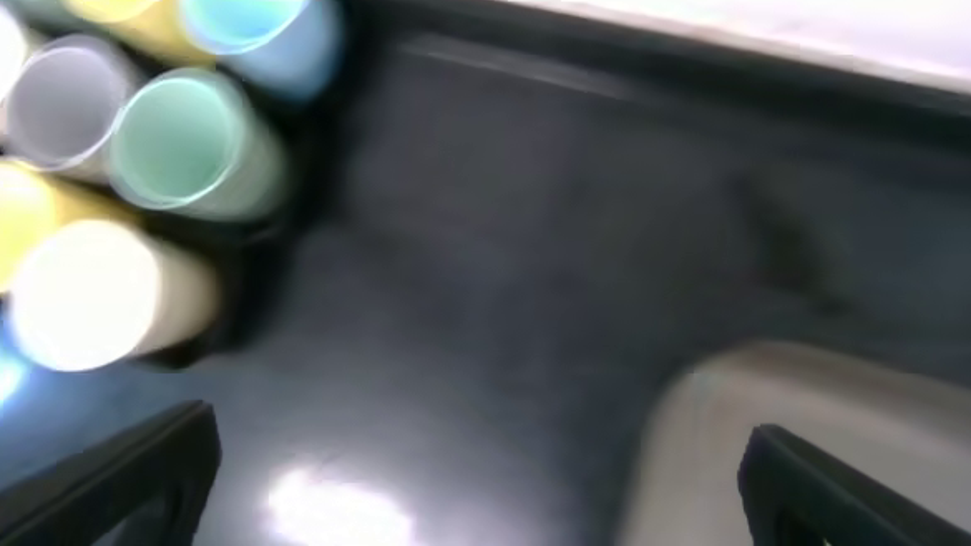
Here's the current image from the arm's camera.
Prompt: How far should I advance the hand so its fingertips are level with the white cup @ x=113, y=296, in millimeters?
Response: About 162 mm

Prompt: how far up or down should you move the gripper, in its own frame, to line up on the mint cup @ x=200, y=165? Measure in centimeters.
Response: Down by 3.0 cm

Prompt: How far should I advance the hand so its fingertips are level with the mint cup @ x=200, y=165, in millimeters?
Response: About 235 mm

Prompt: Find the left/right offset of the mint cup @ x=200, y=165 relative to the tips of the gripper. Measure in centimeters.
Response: Left by 17.0 cm

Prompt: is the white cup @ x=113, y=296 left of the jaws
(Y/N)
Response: Y

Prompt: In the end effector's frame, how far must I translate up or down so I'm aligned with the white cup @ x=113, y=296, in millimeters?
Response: Down by 76 mm

